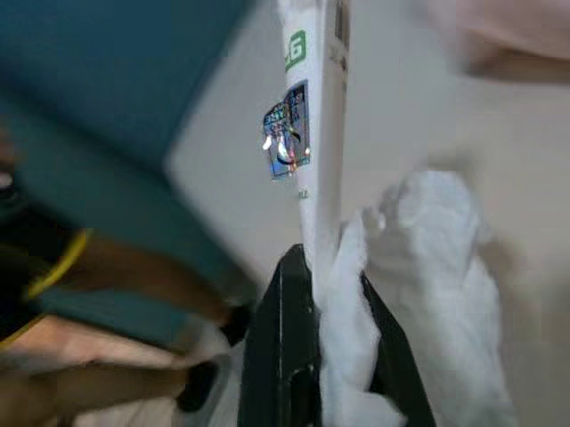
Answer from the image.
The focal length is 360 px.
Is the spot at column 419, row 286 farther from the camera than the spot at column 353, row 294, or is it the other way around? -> the spot at column 419, row 286
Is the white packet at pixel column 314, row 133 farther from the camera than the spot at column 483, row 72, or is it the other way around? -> the spot at column 483, row 72
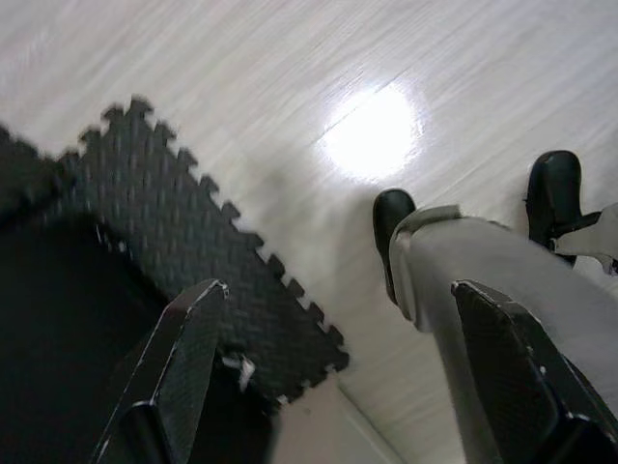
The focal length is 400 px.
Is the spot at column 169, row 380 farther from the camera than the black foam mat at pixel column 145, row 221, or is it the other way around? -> the black foam mat at pixel column 145, row 221
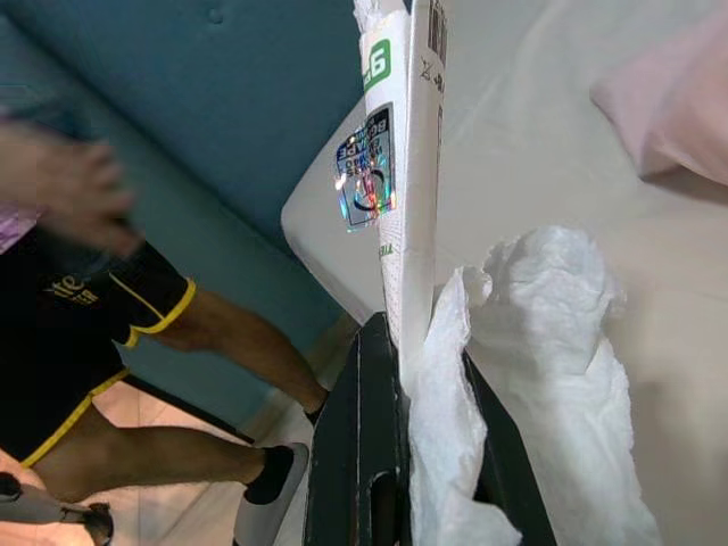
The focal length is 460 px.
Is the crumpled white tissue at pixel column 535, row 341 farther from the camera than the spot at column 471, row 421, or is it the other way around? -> the crumpled white tissue at pixel column 535, row 341
